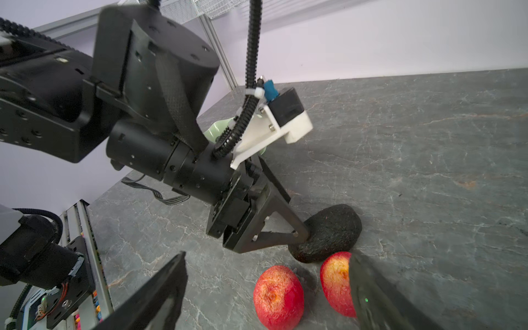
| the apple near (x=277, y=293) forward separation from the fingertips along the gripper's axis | 4.9 cm |
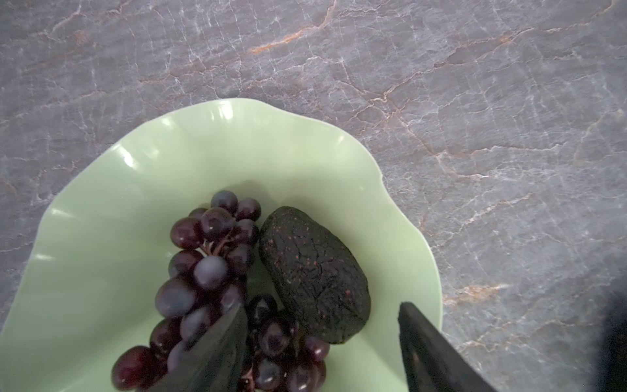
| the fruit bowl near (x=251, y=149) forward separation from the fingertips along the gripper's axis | 8.3 cm |
